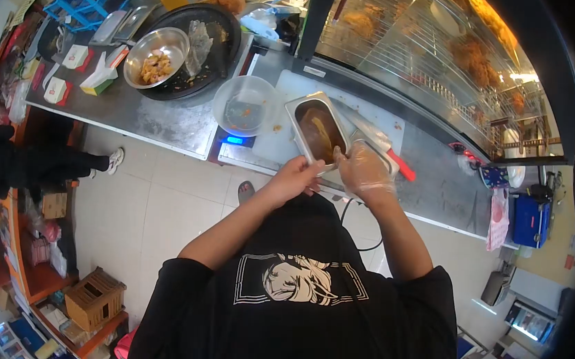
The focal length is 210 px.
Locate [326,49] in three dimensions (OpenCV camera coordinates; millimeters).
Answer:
(110, -342, 481)

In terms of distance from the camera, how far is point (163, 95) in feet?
1.68

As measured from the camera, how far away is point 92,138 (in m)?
1.16

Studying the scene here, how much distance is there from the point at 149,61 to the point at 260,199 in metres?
0.56

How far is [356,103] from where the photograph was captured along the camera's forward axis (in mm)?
618

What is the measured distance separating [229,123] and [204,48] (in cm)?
23.1

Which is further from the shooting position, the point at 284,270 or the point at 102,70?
the point at 102,70

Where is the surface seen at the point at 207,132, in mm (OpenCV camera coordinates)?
(-228, -137, 575)

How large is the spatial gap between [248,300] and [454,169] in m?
0.85

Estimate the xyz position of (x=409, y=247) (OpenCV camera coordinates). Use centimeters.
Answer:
(22.3, 12.2, 32.7)

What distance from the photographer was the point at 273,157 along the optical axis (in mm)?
597

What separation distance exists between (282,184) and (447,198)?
670mm

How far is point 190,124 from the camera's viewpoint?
572 mm

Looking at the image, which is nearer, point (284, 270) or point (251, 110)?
point (284, 270)

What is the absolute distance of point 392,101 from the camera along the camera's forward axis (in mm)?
627

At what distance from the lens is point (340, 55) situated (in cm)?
48.8

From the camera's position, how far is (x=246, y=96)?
0.57 metres

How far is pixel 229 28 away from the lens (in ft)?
1.68

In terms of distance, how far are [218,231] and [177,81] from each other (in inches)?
17.93

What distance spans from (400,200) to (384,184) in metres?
0.33
